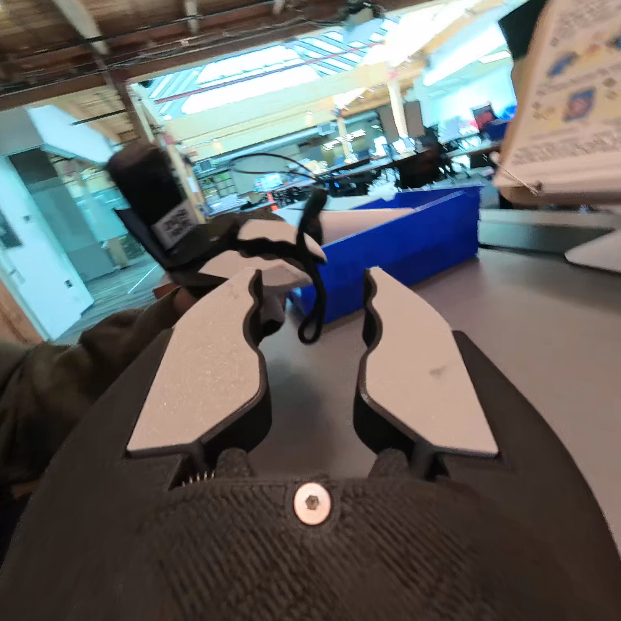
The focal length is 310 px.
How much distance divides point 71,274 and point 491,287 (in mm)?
5780

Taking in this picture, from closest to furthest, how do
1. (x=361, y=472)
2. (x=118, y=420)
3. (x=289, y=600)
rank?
(x=289, y=600) < (x=118, y=420) < (x=361, y=472)

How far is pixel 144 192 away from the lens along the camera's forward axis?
227 millimetres

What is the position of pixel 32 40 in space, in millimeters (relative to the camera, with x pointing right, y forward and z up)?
(-3445, 3614, 3358)

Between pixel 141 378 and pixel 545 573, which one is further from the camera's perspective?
pixel 141 378

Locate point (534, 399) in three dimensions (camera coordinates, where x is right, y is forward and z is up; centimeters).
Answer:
(15.4, 21.3, -6.0)

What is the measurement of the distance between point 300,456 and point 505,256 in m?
0.39

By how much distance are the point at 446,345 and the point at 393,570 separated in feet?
0.18

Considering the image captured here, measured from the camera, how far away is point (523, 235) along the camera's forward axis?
467mm

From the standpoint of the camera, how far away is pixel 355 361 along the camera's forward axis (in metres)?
0.32

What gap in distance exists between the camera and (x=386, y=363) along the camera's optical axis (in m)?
0.08

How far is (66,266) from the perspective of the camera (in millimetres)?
4641

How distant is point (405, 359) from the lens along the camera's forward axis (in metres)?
0.08

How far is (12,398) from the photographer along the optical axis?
1.072 feet

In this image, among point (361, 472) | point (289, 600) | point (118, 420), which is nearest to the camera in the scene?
point (289, 600)

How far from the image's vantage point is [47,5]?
125.44 inches

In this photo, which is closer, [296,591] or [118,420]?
[296,591]

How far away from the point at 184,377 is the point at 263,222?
0.19 meters

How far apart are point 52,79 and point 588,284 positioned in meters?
5.94

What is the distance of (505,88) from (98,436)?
670.3 centimetres

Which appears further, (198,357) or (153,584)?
(198,357)

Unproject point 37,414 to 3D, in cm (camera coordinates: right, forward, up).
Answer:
(-26.3, 30.7, -9.9)

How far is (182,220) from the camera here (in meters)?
0.27
